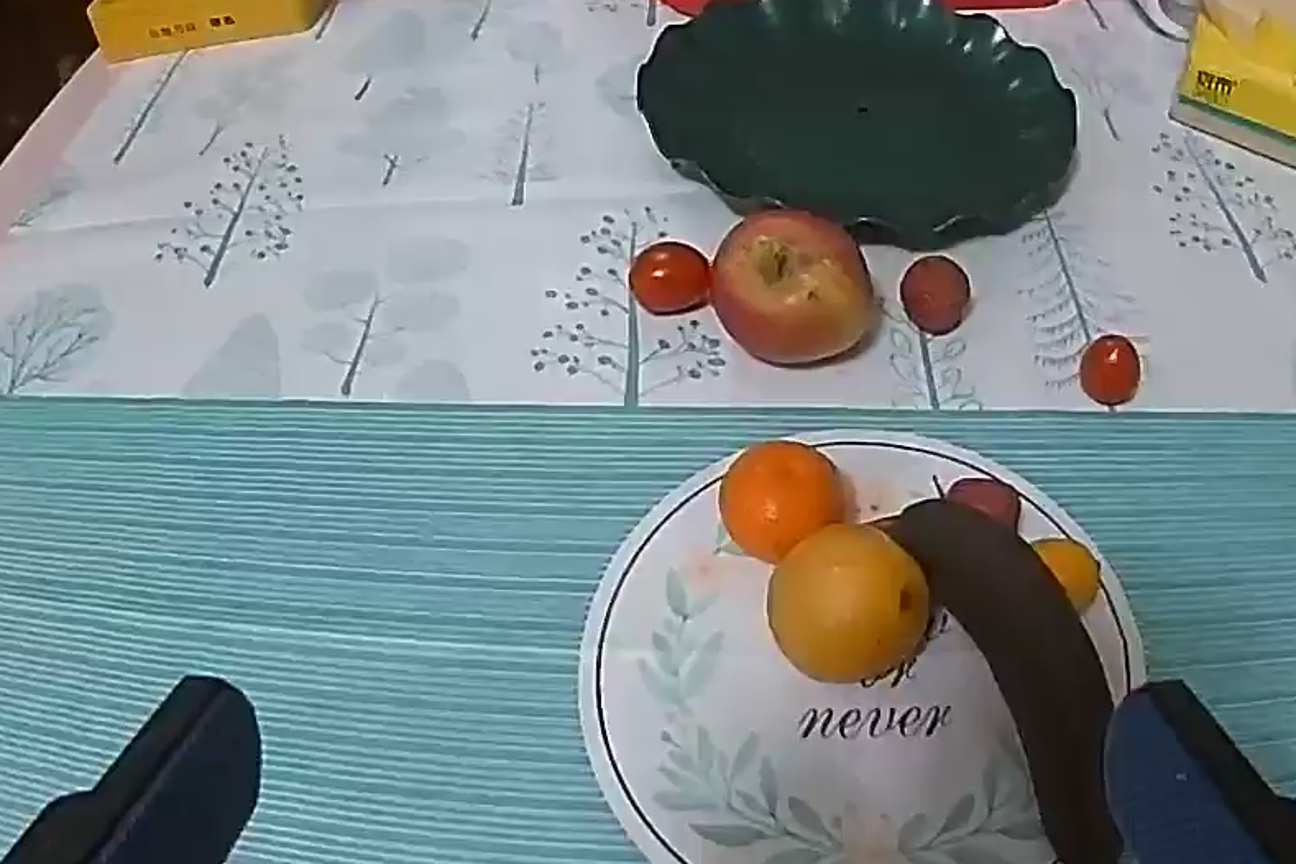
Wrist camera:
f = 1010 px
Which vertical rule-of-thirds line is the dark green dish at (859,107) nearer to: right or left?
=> right
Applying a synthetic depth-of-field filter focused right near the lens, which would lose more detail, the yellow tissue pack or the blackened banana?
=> the yellow tissue pack
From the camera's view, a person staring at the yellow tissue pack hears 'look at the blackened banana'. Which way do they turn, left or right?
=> left
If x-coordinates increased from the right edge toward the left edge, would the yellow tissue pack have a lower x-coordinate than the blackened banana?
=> yes
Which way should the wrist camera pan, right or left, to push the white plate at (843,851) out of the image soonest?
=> left
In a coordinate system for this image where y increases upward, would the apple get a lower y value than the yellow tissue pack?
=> yes
